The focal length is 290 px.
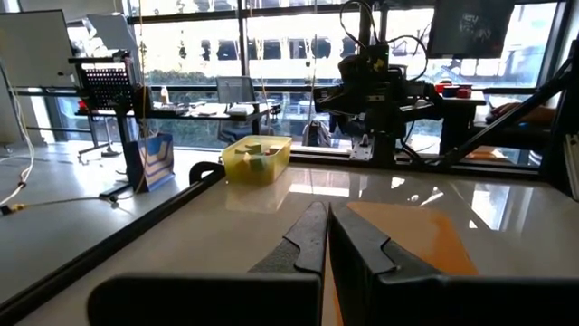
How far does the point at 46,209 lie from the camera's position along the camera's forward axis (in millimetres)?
2487

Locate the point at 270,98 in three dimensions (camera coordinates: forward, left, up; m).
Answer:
(3.385, 0.256, 0.782)

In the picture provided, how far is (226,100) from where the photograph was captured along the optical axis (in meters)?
3.064

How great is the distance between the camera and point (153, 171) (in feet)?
9.629

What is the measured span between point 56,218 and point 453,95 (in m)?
2.857

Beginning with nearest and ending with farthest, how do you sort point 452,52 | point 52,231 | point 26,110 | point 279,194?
point 279,194 < point 452,52 < point 52,231 < point 26,110

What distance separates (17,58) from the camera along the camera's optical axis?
12.068 feet

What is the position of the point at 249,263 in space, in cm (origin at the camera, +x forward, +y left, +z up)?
(38.3, 5.6, -12.8)

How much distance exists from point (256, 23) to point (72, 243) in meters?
2.637

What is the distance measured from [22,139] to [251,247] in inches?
216.84

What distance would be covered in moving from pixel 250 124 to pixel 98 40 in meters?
2.674

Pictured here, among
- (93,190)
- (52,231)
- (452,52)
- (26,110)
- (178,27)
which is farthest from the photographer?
(26,110)

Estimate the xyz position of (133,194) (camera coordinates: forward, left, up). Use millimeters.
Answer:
(2787, 1519, -269)

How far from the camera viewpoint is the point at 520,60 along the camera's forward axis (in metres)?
2.808

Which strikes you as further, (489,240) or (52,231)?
(52,231)

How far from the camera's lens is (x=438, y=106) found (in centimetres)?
83.5

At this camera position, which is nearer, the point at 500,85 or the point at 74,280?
the point at 74,280

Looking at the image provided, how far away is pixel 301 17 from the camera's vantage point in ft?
10.085

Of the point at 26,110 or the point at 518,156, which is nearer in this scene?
the point at 518,156

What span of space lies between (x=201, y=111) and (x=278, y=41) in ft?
4.831

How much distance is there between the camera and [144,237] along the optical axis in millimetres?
445

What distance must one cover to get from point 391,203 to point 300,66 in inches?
114.96

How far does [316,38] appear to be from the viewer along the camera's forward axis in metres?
3.081
